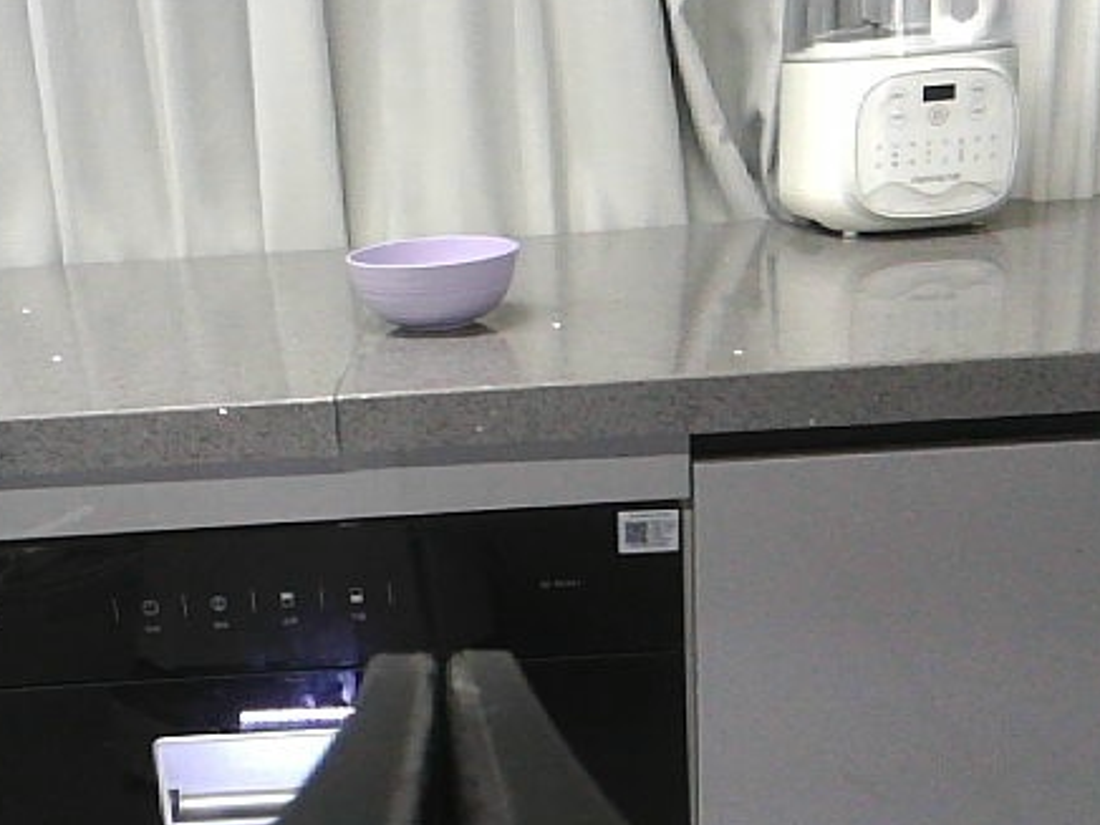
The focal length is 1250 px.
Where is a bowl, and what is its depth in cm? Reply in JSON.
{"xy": [427, 281], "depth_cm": 91.1}
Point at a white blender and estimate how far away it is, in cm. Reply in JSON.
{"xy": [896, 92], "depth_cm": 114.3}
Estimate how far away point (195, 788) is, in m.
0.909
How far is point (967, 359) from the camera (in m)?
0.778
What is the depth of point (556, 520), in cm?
83.8
